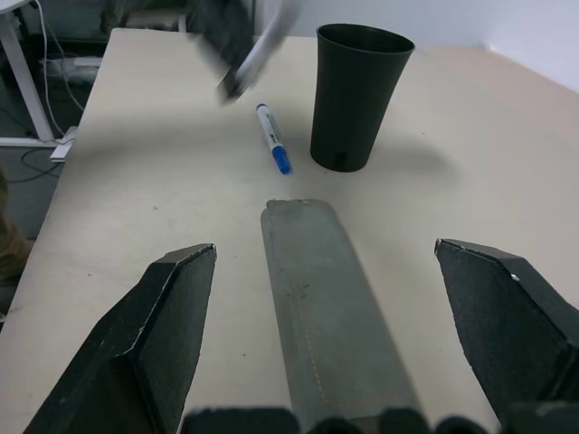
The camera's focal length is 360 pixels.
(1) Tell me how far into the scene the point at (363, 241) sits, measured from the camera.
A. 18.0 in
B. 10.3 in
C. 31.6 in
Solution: B
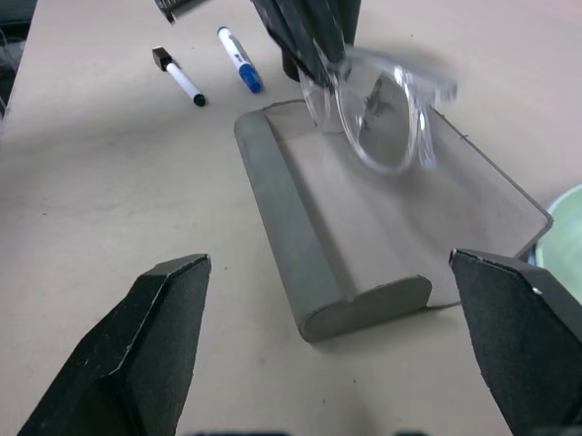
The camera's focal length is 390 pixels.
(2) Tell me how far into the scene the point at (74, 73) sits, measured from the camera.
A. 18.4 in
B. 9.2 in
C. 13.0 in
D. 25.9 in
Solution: C
